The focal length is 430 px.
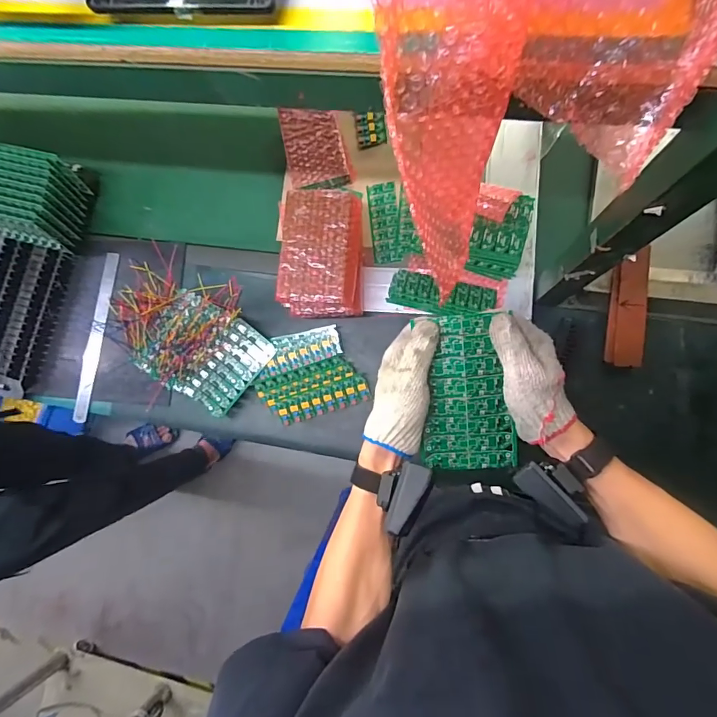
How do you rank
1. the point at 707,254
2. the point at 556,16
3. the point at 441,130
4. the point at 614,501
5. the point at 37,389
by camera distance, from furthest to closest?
the point at 37,389 > the point at 707,254 > the point at 614,501 > the point at 441,130 > the point at 556,16

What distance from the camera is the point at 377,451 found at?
43.5 cm

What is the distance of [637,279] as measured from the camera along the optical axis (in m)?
0.641

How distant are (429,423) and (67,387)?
71.4cm

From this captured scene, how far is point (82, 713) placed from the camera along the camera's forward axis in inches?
54.27

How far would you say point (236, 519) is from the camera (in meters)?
1.470

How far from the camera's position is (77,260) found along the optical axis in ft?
2.701

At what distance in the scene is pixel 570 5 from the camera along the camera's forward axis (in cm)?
24.8

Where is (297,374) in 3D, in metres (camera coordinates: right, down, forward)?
(-0.106, 0.028, 0.744)

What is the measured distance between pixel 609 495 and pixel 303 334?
508 millimetres

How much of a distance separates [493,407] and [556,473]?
0.083 meters

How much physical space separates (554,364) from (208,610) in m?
1.464

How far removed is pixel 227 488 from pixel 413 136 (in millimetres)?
1406

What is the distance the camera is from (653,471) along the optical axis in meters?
0.674

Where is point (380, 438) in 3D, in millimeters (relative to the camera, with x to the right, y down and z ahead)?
(22, 81, 429)

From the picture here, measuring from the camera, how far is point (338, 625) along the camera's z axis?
40.7 centimetres

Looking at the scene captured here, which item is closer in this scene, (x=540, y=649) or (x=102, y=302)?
(x=540, y=649)

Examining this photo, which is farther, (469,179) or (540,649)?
(469,179)

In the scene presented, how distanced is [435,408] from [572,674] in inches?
9.43

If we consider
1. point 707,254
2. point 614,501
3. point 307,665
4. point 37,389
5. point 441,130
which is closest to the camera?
point 441,130

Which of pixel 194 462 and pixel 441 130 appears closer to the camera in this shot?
pixel 441 130

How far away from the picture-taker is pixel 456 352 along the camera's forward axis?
420 mm

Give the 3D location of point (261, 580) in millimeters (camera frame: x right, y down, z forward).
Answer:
(-325, 742, 1427)
